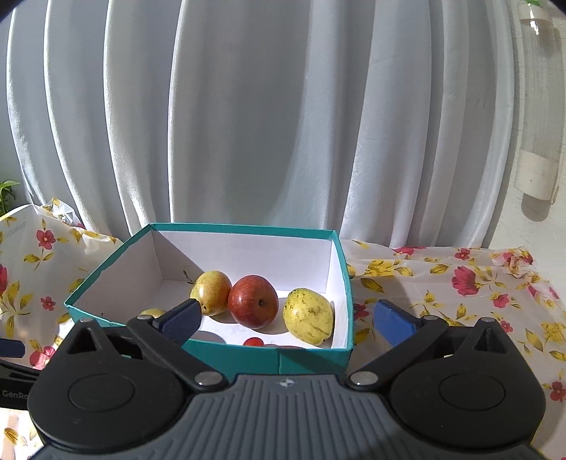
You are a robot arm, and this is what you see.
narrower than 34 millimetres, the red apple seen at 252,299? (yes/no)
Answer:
No
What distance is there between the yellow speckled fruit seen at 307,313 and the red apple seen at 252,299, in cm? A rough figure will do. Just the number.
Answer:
7
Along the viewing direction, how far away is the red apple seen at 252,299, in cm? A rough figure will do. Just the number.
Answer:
32
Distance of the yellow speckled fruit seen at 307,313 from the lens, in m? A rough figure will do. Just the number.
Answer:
0.30
